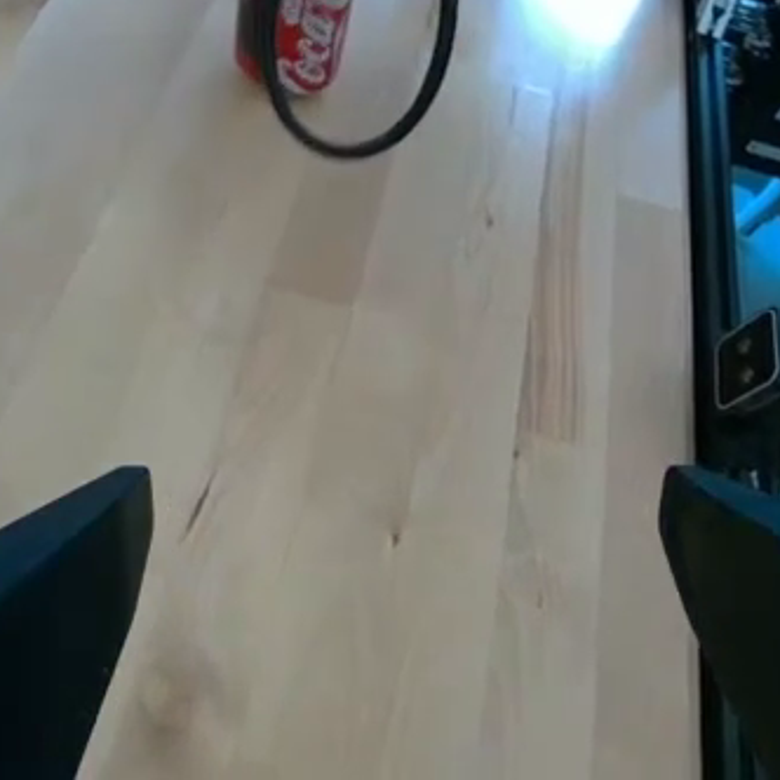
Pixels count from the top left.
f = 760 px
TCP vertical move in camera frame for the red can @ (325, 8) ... up
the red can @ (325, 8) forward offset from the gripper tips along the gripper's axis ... 35.9 cm
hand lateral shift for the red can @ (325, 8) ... 1.3 cm to the left
